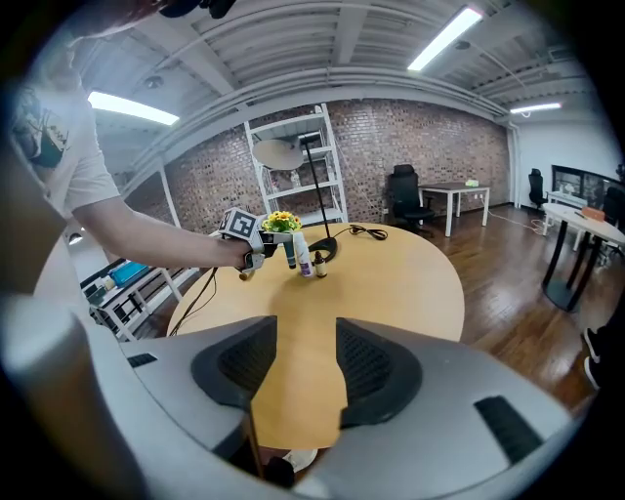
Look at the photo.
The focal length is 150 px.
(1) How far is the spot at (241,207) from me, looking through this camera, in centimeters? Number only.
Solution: 245.8
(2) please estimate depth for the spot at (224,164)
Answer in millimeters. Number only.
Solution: 2183
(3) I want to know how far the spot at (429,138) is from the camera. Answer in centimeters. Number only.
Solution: 191.3
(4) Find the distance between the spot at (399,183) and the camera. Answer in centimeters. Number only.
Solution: 195.4
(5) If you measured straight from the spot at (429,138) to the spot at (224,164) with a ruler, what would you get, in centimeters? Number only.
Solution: 377.5
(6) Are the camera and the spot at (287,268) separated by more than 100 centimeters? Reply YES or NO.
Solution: NO
